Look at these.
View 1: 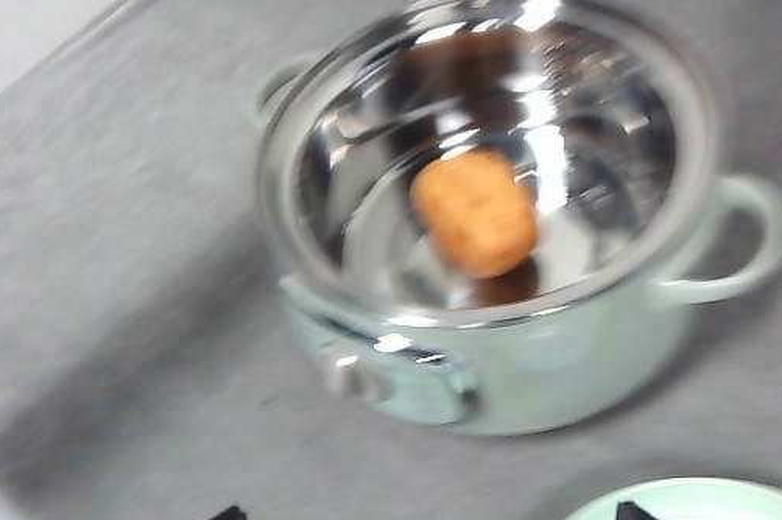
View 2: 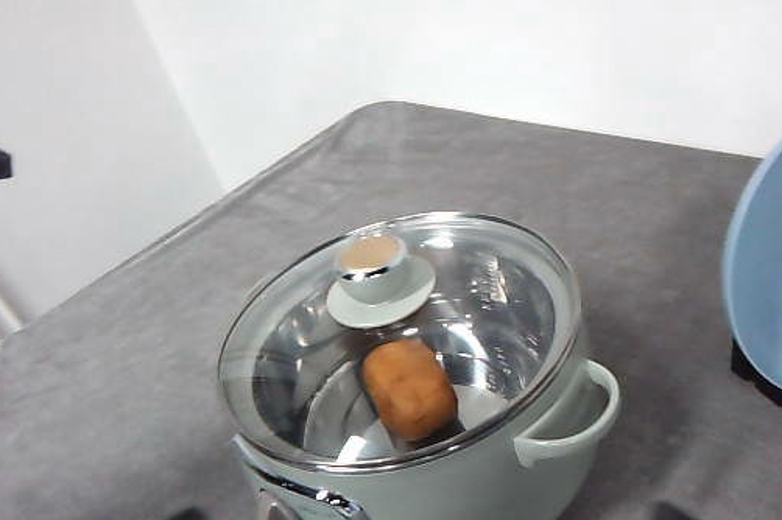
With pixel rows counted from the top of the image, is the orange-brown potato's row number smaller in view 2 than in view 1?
No.

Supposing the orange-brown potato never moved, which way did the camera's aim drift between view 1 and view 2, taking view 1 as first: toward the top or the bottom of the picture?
The top.

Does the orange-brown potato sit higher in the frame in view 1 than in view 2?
Yes.

